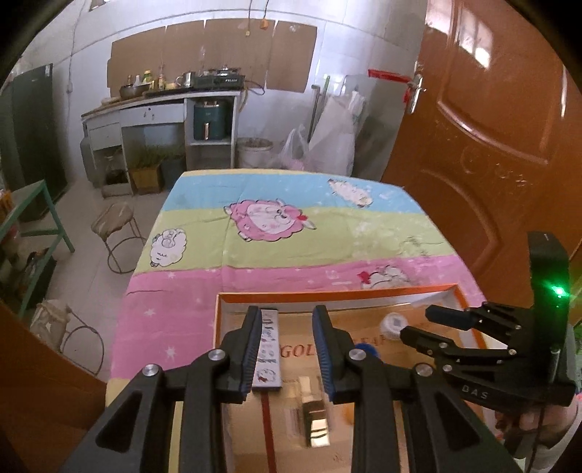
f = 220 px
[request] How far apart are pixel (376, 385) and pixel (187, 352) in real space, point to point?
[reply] The direct distance between pixel (376, 385) and pixel (187, 352) works out to 6.8 in.
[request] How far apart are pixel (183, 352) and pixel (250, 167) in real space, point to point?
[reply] The direct distance between pixel (183, 352) and pixel (250, 167) works out to 61.8 in.
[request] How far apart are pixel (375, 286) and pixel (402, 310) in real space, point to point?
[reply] The direct distance between pixel (375, 286) and pixel (402, 310) works out to 1.8 in.
